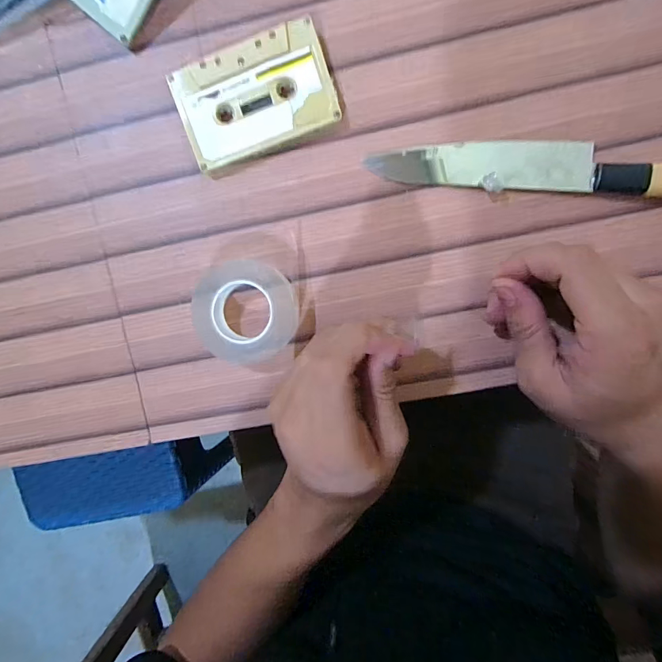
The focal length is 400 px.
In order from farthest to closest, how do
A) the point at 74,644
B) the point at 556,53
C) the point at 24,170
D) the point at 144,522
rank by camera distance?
1. the point at 74,644
2. the point at 144,522
3. the point at 24,170
4. the point at 556,53

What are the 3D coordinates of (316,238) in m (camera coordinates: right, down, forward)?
(-0.010, -0.064, 0.273)

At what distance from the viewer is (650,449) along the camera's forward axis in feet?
0.698

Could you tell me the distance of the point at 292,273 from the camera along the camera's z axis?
0.275 m

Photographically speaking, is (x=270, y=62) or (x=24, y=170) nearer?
(x=270, y=62)

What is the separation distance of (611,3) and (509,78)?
7.1 cm

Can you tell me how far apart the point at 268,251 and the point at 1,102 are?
8.55 inches

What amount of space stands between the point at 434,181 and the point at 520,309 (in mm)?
105

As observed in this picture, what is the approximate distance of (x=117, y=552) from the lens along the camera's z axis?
1.190m

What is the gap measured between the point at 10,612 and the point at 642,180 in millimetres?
1933

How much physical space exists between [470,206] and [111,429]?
0.999 feet

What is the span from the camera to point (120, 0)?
24.8 cm

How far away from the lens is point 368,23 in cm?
25.3

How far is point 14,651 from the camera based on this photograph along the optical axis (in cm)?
134.6

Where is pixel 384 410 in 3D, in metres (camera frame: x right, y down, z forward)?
(0.029, 0.043, 0.217)

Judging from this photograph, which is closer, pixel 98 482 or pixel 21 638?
pixel 98 482

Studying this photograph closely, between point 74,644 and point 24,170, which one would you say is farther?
point 74,644

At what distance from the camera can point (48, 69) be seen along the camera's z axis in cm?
27.3

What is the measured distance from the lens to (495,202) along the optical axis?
26.1 centimetres

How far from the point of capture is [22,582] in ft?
4.166

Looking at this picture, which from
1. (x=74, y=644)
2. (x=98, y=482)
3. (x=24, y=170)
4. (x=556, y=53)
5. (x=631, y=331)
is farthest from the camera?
(x=74, y=644)

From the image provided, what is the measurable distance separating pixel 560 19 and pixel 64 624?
6.145 ft

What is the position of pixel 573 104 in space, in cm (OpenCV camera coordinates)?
(15.3, -14.3, 25.1)
